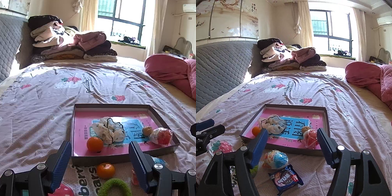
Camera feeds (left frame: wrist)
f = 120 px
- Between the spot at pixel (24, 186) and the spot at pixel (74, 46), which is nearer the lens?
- The spot at pixel (24, 186) is closest.
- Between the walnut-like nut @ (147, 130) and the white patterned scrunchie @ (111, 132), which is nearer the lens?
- The white patterned scrunchie is closest.
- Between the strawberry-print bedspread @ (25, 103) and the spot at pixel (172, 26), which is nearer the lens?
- The strawberry-print bedspread @ (25, 103) is closest.
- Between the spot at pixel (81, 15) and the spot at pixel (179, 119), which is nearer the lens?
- The spot at pixel (179, 119) is closest.
